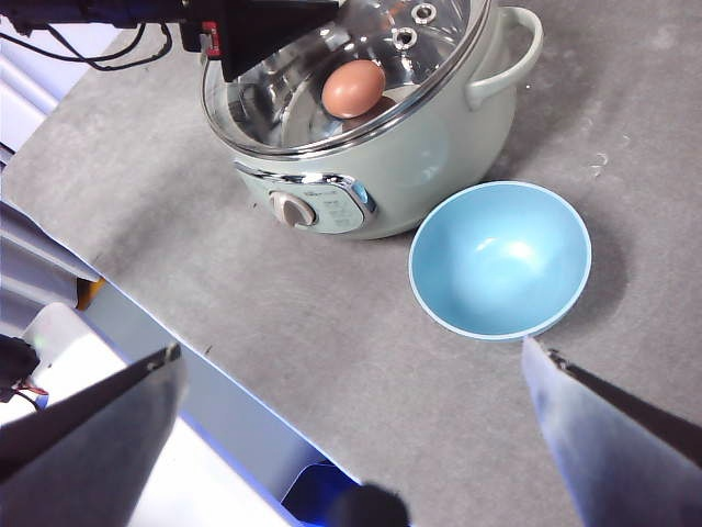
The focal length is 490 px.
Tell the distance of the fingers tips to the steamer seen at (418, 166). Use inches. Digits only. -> 9.4
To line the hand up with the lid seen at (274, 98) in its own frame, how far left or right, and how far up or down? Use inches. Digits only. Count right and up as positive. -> [-3.1, 1.9]
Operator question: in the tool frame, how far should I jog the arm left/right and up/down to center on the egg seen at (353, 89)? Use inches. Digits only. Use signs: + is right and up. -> [-0.2, 2.2]
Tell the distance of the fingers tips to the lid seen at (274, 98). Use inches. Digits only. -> 15.0
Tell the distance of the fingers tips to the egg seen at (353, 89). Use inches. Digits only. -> 13.1
